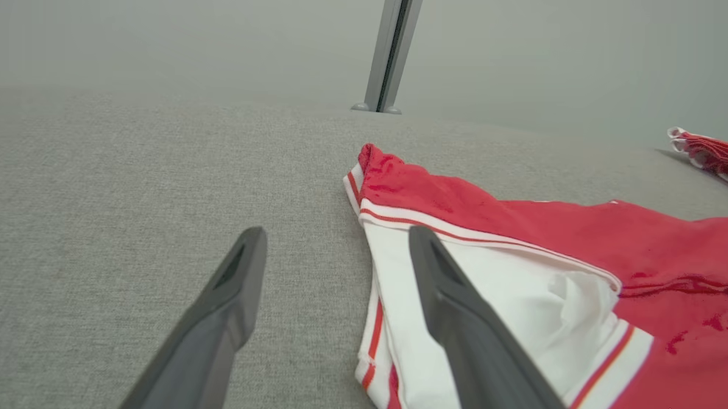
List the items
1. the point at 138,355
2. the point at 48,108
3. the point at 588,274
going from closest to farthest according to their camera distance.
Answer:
the point at 138,355 → the point at 588,274 → the point at 48,108

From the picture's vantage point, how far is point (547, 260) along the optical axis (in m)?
0.229

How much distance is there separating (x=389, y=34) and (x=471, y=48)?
16.5 cm

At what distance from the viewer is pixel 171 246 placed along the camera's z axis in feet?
0.653

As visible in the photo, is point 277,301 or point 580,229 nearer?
point 277,301

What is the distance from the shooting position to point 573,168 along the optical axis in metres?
0.381

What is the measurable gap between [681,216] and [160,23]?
2.546 ft

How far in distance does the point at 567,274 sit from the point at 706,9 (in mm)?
863

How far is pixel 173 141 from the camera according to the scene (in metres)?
0.287

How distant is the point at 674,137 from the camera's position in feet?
1.666

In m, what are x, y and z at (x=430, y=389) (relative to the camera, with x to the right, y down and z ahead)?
(0.028, 0.077, 0.150)

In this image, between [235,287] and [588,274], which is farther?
[588,274]

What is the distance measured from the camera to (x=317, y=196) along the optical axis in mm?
257

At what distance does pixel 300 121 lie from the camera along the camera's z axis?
36.5 centimetres

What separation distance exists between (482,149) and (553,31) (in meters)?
0.503

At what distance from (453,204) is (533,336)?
0.102 m

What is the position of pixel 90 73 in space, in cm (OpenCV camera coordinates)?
(-50.8, -24.3, 63.8)

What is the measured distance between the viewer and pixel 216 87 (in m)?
0.693

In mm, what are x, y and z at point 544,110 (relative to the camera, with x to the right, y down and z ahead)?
(401, -209, 822)

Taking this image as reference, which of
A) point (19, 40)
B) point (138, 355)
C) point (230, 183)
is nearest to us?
point (138, 355)

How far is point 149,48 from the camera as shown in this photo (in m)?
0.630

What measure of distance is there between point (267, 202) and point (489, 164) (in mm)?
215
